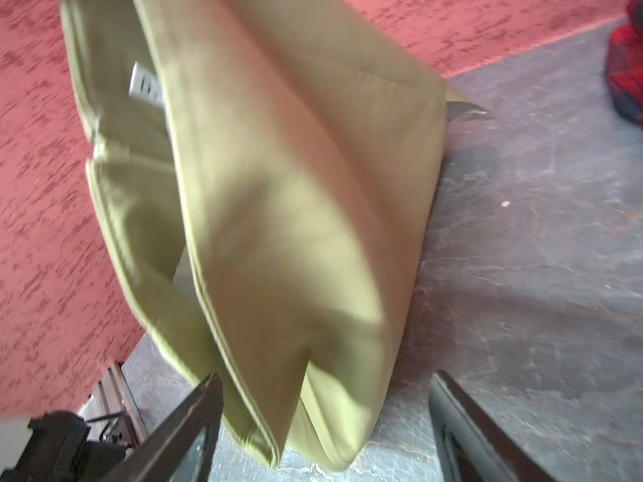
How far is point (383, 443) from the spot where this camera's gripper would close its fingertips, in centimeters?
19.6

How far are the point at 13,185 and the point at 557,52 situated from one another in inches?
37.39

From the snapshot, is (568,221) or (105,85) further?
(568,221)

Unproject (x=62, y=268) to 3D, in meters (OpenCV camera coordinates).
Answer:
(-0.557, 0.056, 0.584)

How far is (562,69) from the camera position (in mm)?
345

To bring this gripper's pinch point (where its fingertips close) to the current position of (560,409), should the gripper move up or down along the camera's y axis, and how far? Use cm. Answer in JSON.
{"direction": "down", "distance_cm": 6.2}

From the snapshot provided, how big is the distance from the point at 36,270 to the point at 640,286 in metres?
0.896

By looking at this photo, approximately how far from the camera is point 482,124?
1.238ft

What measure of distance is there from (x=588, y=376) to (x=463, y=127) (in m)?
0.319

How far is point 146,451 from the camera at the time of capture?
2.60 inches

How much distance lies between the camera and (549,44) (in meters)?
0.381

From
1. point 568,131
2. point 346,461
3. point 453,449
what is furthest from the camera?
point 568,131

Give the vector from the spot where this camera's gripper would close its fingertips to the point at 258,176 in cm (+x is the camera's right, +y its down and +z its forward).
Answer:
(-2.5, -7.3, 1.5)

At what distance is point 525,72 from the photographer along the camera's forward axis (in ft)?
1.241

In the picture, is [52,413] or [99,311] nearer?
[52,413]

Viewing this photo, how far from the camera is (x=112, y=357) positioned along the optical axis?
2.146 ft

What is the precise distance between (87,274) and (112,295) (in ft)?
0.223

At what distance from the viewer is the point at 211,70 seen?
3.98 inches

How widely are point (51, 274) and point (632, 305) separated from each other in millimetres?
881

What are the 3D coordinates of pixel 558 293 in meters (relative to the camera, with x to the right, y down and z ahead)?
(0.197, 0.041, 0.226)

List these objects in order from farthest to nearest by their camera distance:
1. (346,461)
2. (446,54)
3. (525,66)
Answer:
(446,54) > (525,66) > (346,461)

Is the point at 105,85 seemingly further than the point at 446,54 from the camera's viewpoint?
No

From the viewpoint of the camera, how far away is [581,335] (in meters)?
0.205

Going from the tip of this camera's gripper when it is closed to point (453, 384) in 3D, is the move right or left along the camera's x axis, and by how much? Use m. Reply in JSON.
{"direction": "right", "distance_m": 0.041}

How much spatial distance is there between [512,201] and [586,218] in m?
0.062

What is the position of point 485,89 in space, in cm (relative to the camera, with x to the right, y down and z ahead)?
(25.1, -21.7, 40.9)

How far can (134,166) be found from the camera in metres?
0.129
